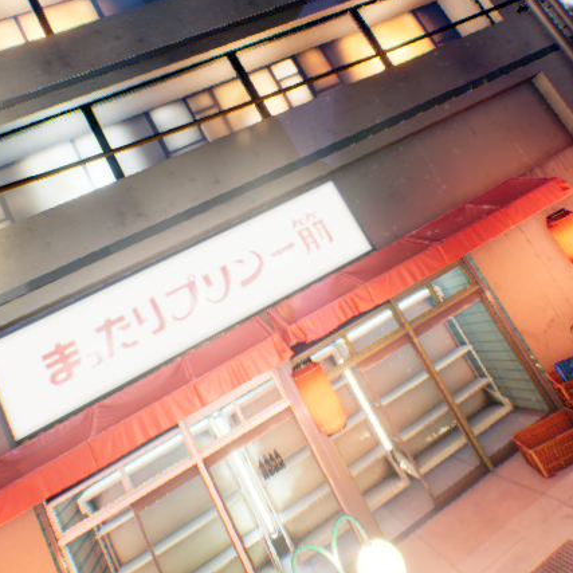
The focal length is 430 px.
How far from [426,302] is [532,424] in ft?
10.0

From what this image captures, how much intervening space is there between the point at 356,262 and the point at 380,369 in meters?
2.90

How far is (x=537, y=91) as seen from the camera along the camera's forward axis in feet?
28.7

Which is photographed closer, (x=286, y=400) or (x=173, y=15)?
(x=286, y=400)

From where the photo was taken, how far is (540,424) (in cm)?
691

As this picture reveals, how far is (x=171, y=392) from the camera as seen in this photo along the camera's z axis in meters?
5.69

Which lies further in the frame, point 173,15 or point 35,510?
point 173,15

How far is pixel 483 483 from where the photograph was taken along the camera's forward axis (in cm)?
697

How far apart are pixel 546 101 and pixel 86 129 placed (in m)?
9.32

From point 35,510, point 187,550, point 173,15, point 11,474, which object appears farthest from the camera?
point 187,550

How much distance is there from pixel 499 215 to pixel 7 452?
25.2ft

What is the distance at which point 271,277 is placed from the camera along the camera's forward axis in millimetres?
7128

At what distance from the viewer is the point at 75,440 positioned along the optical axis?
218 inches

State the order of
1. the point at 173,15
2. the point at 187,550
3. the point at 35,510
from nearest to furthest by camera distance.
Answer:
the point at 35,510 < the point at 173,15 < the point at 187,550

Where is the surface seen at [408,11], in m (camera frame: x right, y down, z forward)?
(2.88, -6.51, 9.44)

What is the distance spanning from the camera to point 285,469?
25.7ft

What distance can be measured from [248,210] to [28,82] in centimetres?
427

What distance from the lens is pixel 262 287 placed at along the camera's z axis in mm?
7076

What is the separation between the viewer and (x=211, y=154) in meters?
7.02

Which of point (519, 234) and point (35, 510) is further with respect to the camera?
point (519, 234)

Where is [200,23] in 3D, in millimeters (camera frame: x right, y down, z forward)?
(-1599, -4903, 7361)

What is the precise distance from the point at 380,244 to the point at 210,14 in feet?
17.5

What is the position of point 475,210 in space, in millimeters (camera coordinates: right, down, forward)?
(3119, -1304, 7086)
